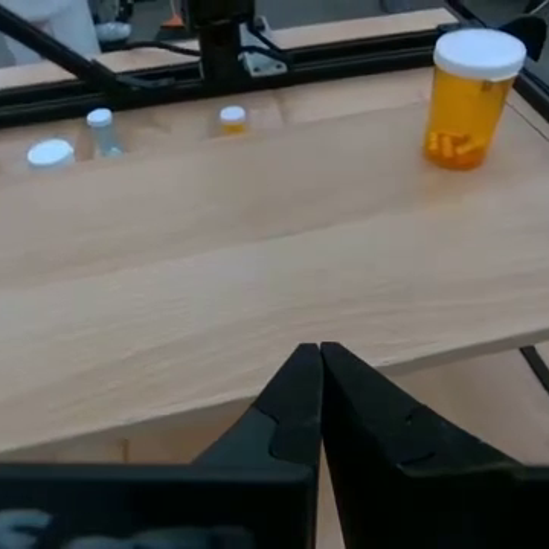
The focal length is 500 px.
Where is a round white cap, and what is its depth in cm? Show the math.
Pixel: (478, 54)
Opposite edges: (433, 54), (525, 54)
Apparent span = 525 − 433 = 92 px
Actual span ≈ 4.4 cm
Distance = focal length × actual span ÷ apparent span = 500 × 4.4 ÷ 92 = 23.9 cm
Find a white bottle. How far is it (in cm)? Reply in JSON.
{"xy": [99, 116], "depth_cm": 53.0}
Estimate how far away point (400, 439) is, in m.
0.063
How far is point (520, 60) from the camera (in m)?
0.241
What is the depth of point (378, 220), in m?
0.266
